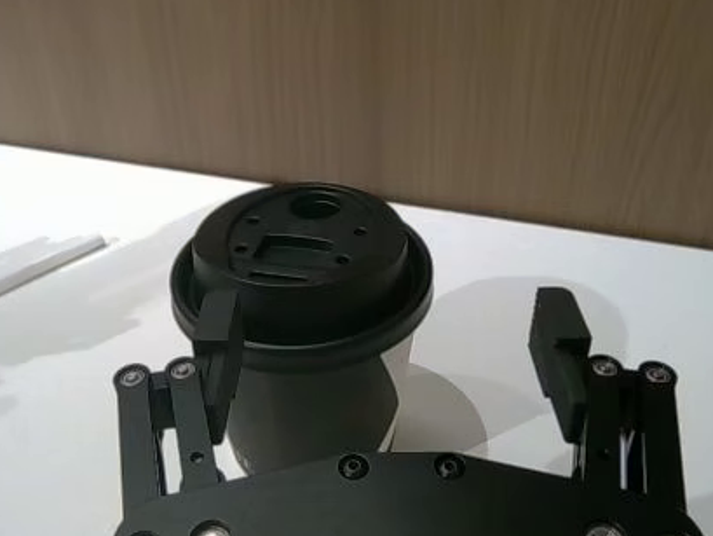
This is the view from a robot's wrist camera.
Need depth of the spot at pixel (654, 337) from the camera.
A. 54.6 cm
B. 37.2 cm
B
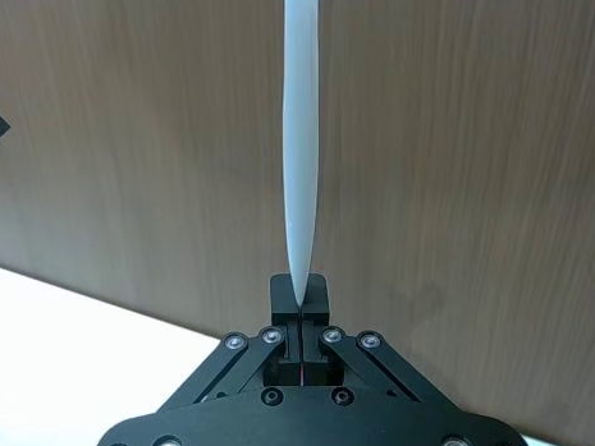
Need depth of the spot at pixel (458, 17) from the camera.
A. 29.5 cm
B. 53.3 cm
A
